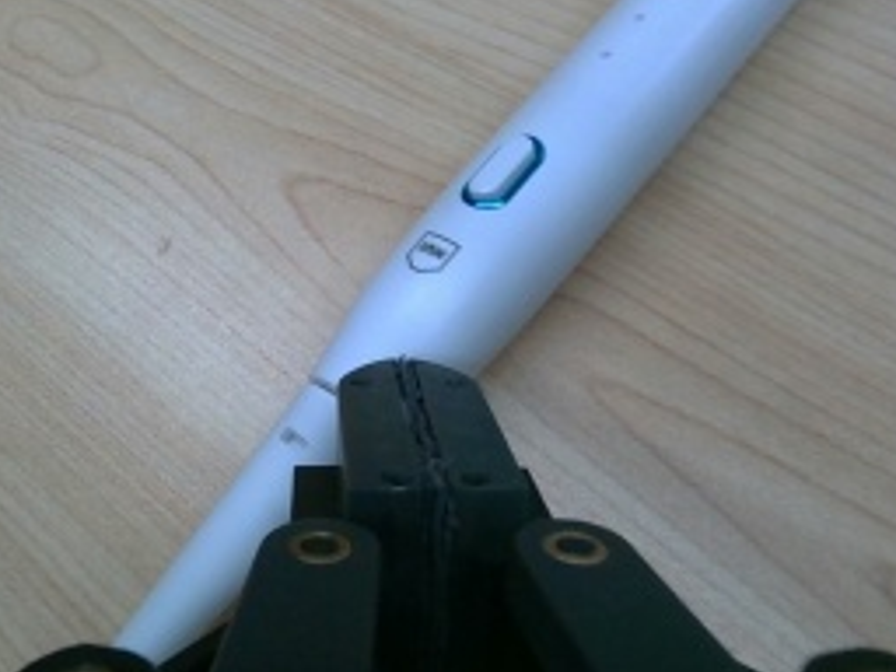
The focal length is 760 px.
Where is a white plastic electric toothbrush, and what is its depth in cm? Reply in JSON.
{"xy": [505, 218], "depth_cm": 12.7}
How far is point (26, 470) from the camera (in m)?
0.130
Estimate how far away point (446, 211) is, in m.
0.130
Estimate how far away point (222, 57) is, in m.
0.161
